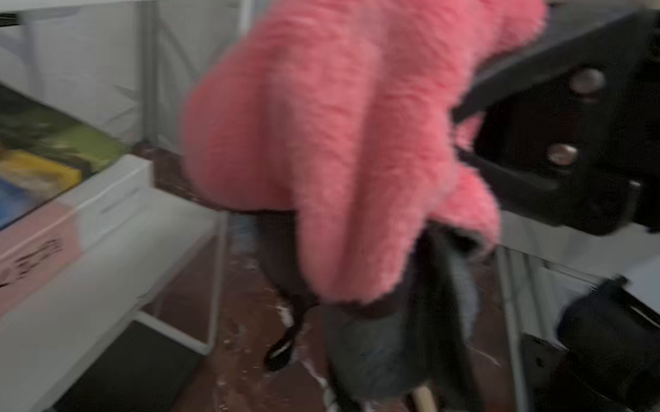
| estimated depth of the point at 604,127 (millimetres) | 144 |
| distance from the point at 450,98 to the point at 300,145 (millimetres) | 33 |
| depth of the point at 450,98 (millimetres) | 92 |
| depth of the point at 604,286 (millimetres) | 455 |
| the point at 170,411 camera depth (millimetres) | 358 |
| the point at 630,165 distance from viewpoint (millimetres) | 154 |
| the point at 300,145 camera range (millimetres) | 89 |
| estimated 3D distance, the point at 613,139 to the point at 604,286 (millimetres) | 358 |
